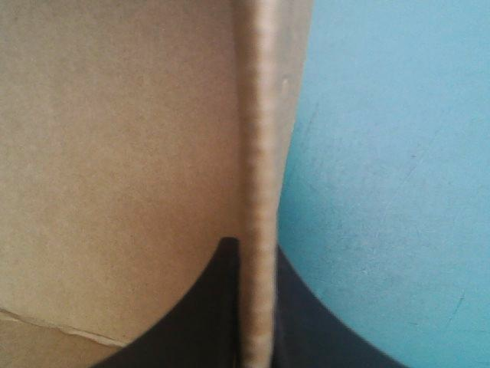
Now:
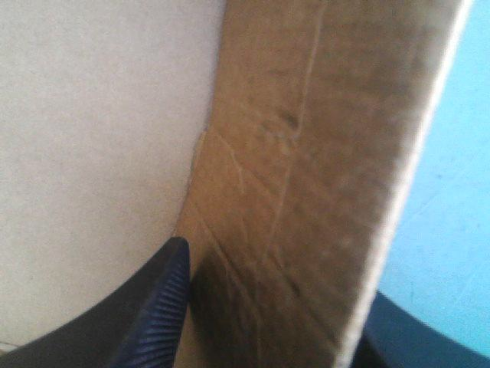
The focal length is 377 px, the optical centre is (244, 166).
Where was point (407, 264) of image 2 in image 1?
[417, 210]
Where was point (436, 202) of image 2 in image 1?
[426, 168]
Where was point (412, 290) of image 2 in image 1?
[425, 228]
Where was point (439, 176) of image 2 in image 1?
[424, 151]
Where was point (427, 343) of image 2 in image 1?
on the gripper
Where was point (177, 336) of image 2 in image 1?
on the gripper
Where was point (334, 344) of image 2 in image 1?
on the gripper
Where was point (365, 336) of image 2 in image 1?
on the gripper
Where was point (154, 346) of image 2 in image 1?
on the gripper
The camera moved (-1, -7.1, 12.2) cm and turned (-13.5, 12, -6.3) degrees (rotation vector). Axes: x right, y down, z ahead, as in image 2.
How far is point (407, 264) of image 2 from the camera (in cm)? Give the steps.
In image 1: (417, 210)
Lens distortion: small
Corrected for the turn = (417, 210) rotated by (13.5, -12, 6.3) degrees = (327, 134)
Parallax in y = 134 - 264 = -130 px
Pixels from centre = 134 - 166 = -32 px
Depth = (focal length * move down - pixels from centre * move ahead) / parallax = (377 * (-7.1) - (-32) * 12.2) / (-130) = (-2676.7 - (-390.4)) / (-130) = -2286.3 / (-130) = 17.6 cm
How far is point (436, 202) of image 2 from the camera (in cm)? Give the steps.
In image 1: (426, 168)
Lens distortion: small
Corrected for the turn = (426, 168) rotated by (13.5, -12, 6.3) degrees = (342, 96)
Parallax in y = 96 - 202 = -106 px
Pixels from centre = 96 - 166 = -70 px
Depth = (focal length * move down - pixels from centre * move ahead) / parallax = (377 * (-7.1) - (-70) * 12.2) / (-106) = (-2676.7 - (-854)) / (-106) = -1822.7 / (-106) = 17.2 cm
